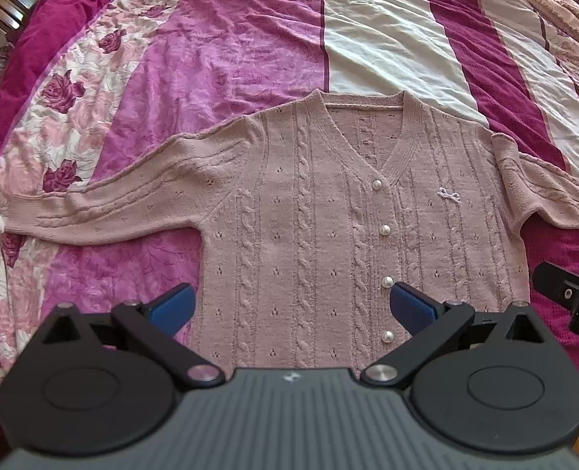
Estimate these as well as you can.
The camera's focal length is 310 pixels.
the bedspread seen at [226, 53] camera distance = 54.6 centimeters
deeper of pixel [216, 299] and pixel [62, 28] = Pixel [62, 28]
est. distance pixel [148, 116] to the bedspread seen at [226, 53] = 21.5 centimeters
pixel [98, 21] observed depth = 61.8 centimeters
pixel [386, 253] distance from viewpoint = 37.8 centimeters
